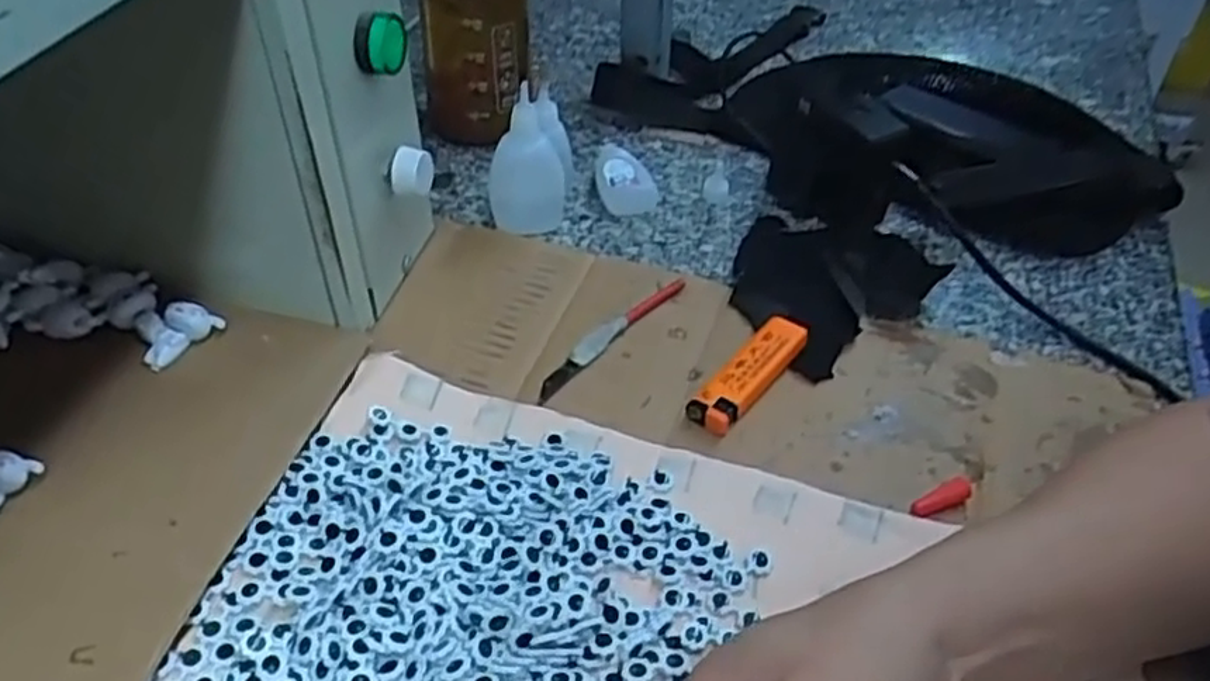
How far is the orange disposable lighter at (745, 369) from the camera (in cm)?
47.9
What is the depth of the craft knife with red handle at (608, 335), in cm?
50.5
